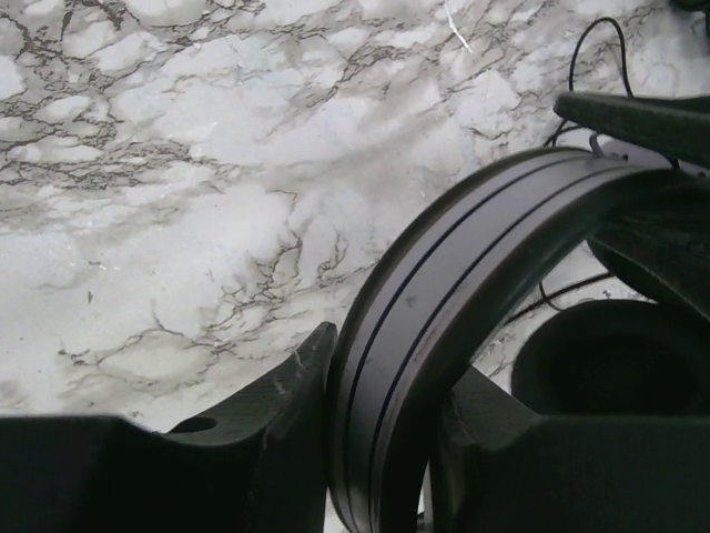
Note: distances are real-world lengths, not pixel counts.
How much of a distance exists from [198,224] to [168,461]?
0.845 feet

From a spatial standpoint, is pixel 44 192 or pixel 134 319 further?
pixel 134 319

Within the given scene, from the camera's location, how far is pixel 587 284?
341 mm

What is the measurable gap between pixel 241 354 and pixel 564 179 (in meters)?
0.25

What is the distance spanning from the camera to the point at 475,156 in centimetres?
30.7

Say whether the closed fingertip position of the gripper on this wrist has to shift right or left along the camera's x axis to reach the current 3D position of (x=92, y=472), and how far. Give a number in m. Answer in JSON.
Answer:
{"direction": "left", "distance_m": 0.026}

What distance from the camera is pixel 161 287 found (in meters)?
0.29

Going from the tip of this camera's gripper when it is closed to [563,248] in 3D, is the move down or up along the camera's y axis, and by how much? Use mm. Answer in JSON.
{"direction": "up", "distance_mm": 24}

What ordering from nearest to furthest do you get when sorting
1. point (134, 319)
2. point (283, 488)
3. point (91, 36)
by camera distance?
point (283, 488), point (91, 36), point (134, 319)

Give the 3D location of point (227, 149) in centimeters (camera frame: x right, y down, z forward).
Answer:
(-7.1, -6.6, 28.1)

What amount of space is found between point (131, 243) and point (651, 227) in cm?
26.5

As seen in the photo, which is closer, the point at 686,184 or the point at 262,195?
the point at 686,184

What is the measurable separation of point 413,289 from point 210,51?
0.23 meters

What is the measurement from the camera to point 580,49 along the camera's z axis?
0.30 m

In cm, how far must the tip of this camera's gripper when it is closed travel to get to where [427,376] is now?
5.9

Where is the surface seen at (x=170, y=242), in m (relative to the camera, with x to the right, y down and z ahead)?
(-0.104, -0.014, 0.285)

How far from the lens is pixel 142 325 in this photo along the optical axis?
0.29 metres

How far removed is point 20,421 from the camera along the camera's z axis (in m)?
0.04

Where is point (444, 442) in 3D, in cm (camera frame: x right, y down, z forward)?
(1.1, 2.2, 6.0)

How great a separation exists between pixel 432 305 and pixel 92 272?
0.25 m

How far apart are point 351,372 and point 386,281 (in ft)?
0.07

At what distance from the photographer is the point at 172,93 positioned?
0.27 meters

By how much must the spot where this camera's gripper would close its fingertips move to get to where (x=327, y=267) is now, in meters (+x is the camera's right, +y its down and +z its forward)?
(-0.025, -0.020, 0.155)

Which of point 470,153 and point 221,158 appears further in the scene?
point 470,153

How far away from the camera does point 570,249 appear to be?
91mm

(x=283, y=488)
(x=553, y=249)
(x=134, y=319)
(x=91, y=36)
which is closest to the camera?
(x=283, y=488)

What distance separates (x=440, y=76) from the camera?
293 mm
